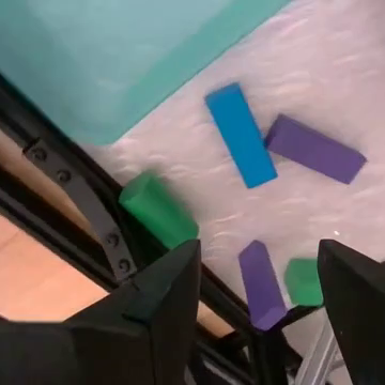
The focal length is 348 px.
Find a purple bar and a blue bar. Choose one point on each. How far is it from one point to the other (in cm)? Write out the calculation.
Purple bar: at (314, 150), depth ≈ 25.3 cm
Blue bar: at (239, 135), depth ≈ 23.9 cm
Difference in the image plane ≈ 5.6 cm
Depth difference = 25.3 - 23.9 = 1.4 cm
Distance = √(difference in the image plane² + depth difference²) = √(5.6² + 1.4²) = 5.8 cm
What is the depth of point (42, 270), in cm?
30.8
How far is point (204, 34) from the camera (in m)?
0.215
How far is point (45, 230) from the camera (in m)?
0.264
